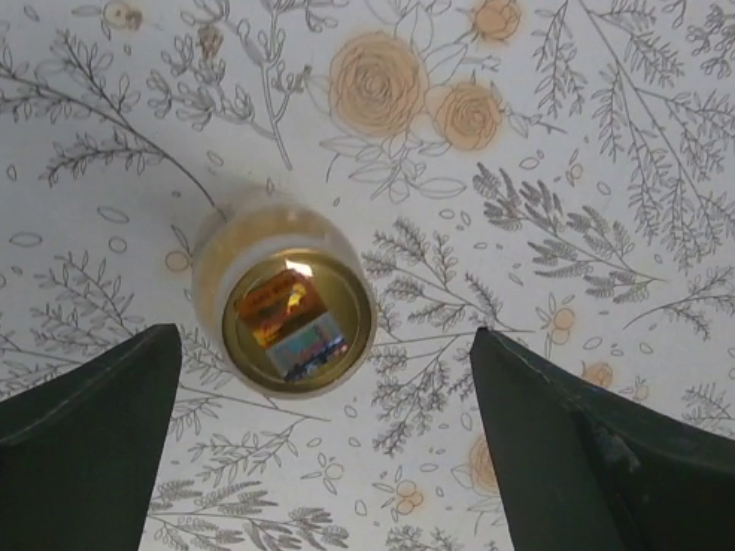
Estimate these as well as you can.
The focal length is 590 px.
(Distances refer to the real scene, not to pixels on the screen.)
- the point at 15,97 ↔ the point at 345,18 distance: 121 mm.
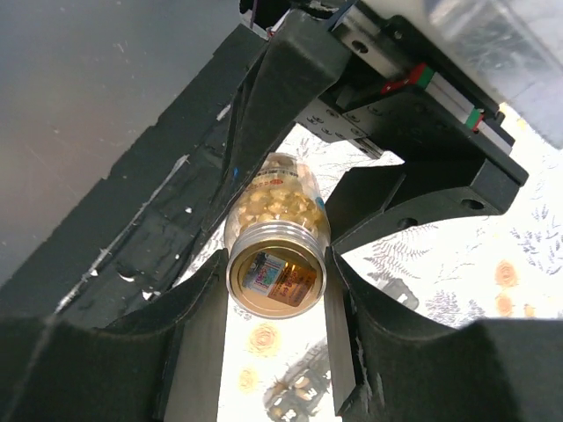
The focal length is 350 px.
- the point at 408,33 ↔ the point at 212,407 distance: 130 mm.
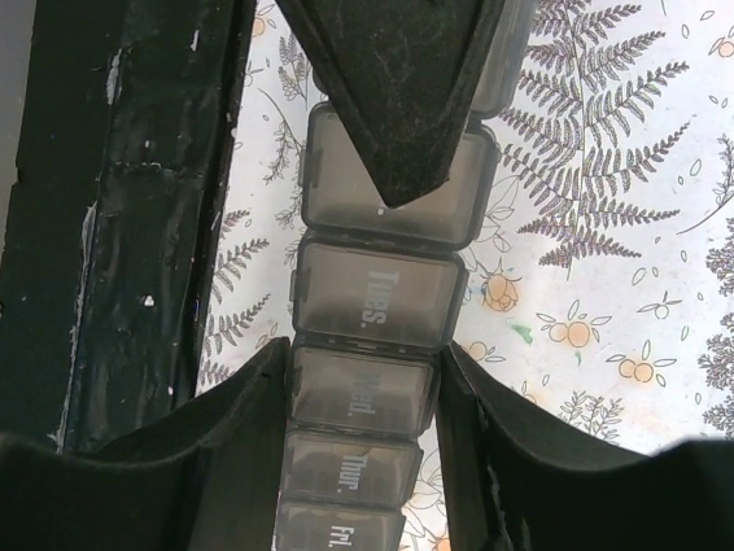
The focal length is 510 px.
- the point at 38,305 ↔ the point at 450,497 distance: 279 mm.
